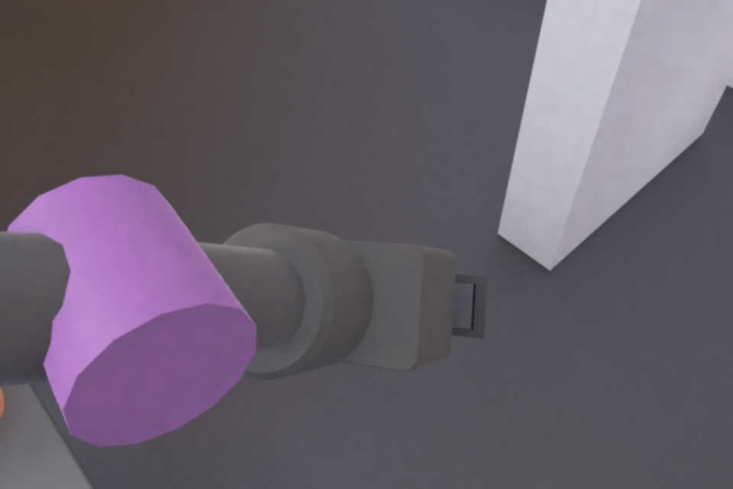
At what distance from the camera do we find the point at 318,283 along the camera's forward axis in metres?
0.24

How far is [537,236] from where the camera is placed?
153.3 cm

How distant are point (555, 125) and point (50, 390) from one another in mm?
1254

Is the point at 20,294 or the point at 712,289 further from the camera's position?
the point at 712,289

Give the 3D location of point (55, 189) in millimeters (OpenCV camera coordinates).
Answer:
(-90, -16, 178)

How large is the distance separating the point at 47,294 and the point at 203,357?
43mm

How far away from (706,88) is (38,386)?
5.890 feet

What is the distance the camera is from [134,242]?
0.547 feet

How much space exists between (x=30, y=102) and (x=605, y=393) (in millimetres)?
1968

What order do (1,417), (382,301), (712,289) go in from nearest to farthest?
(382,301), (1,417), (712,289)

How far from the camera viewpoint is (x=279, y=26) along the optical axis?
7.641 feet

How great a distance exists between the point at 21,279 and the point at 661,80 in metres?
1.41

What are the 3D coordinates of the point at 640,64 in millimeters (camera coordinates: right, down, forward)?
(519, -341, 1173)

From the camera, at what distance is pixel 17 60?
2.23 m

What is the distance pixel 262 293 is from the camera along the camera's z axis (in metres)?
0.21

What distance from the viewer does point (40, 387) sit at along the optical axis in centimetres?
140.2

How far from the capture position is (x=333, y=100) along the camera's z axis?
2036 millimetres

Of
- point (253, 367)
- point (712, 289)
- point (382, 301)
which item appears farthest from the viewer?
point (712, 289)

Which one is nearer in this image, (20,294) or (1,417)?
(20,294)

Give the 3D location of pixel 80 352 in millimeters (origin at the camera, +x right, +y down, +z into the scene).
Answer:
(-69, 26, 149)

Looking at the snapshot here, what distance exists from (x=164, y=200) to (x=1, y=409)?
63.0 cm

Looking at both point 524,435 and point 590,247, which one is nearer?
point 524,435

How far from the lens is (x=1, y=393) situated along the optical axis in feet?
2.29
